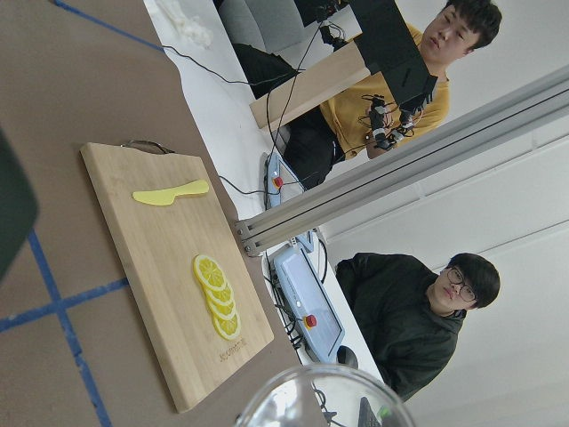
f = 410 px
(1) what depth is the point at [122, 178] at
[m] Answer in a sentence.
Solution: Relative to the camera, the point at [122, 178] sits at a depth of 0.513 m.
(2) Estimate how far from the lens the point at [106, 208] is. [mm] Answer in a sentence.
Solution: The distance between the lens and the point at [106, 208] is 480 mm.
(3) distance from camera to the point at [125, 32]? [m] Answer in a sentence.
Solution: Seen from the camera, the point at [125, 32] lies at a depth of 0.699 m.
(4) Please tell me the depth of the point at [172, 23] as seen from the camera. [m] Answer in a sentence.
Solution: The z-distance from the camera to the point at [172, 23] is 1.123 m.
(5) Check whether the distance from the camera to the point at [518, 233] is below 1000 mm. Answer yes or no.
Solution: no
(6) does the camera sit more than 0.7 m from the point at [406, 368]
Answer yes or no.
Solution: yes
